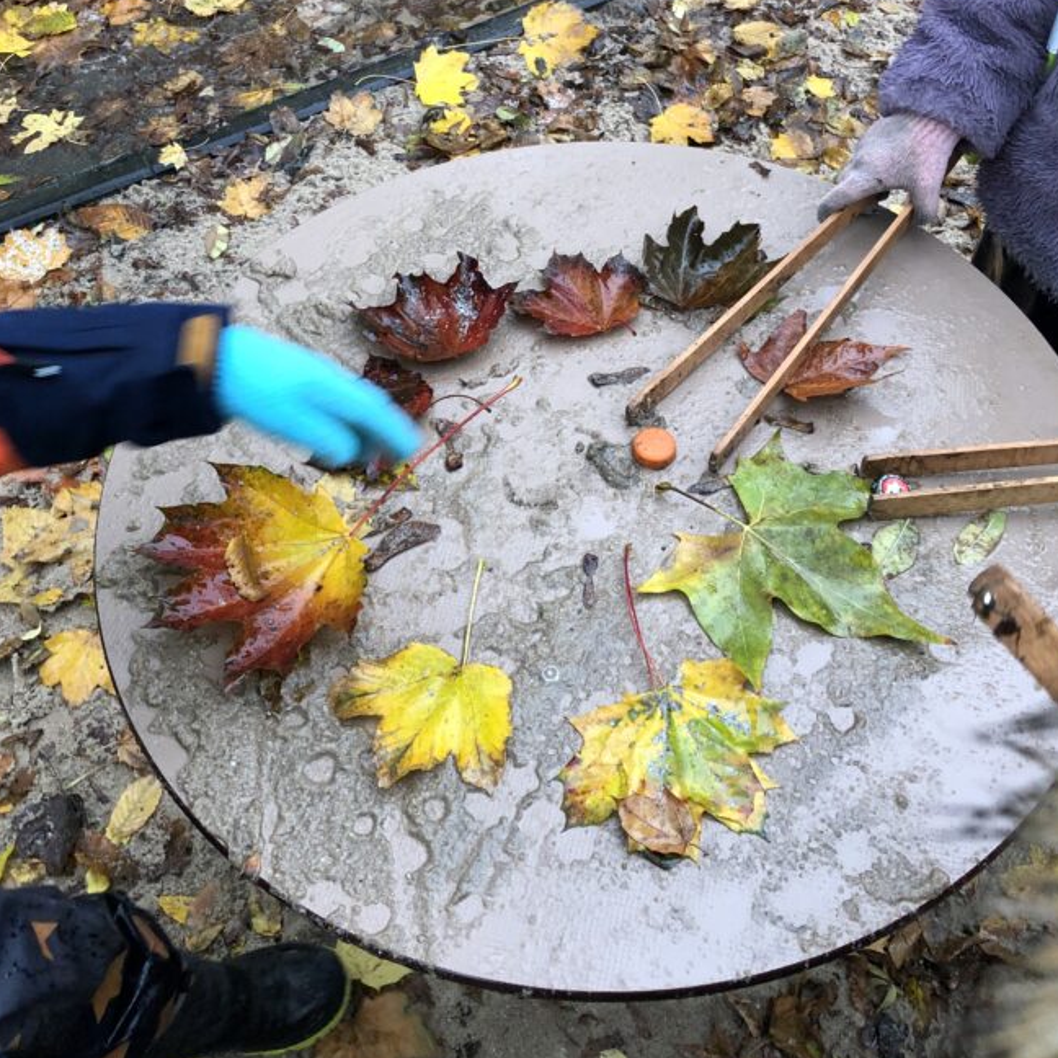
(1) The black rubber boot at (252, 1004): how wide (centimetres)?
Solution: about 7 cm
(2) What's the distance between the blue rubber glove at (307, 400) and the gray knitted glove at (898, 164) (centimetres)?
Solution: about 44 cm
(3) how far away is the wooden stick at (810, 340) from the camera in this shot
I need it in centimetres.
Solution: about 103 cm
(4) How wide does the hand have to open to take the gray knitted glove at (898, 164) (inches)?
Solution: about 3 in
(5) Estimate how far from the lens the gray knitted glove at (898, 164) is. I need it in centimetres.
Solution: about 109 cm
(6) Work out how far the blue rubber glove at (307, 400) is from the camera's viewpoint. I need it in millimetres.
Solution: about 903 mm
